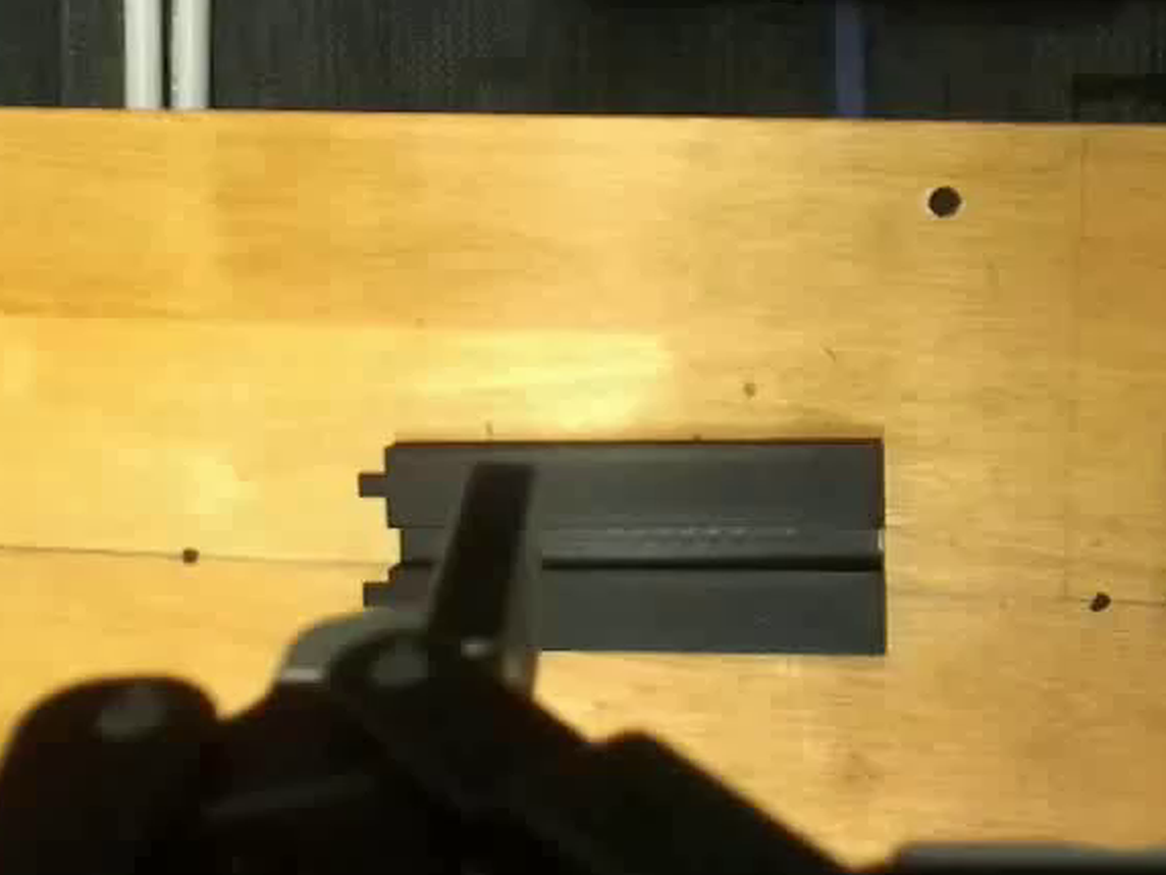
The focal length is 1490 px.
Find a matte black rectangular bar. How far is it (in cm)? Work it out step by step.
Pixel: (769, 482)
Edge pixels: (361, 488), (881, 485)
Apparent size = √((881 − 361)² + (488 − 485)²) = 520 px
Physical size ≈ 16.5 cm
Depth = focal length × physical size ÷ apparent size = 1490 × 16.5 ÷ 520 = 47.3 cm
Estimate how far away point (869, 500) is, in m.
0.452
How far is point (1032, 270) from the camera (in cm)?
44.7
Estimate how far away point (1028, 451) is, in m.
0.450
